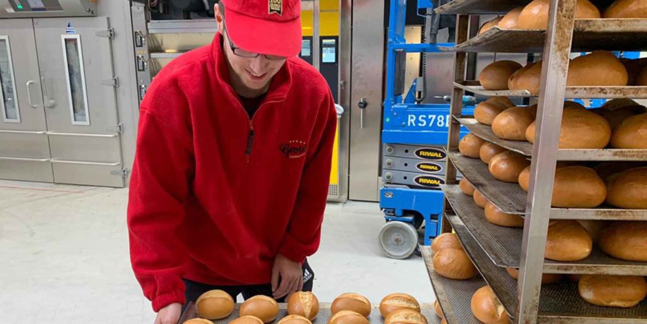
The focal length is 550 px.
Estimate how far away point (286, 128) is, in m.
1.25
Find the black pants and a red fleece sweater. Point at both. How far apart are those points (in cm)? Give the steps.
Black pants: pixel (242, 289), depth ≈ 141.7 cm
Red fleece sweater: pixel (227, 176), depth ≈ 123.4 cm
Gap across the image ≈ 29.6 cm
Depth gap = 141.7 − 123.4 = 18.3 cm
Distance = √(gap across the image² + depth gap²) = √(29.6² + 18.3²) = 34.8 cm
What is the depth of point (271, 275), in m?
1.40
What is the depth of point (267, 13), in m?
1.03
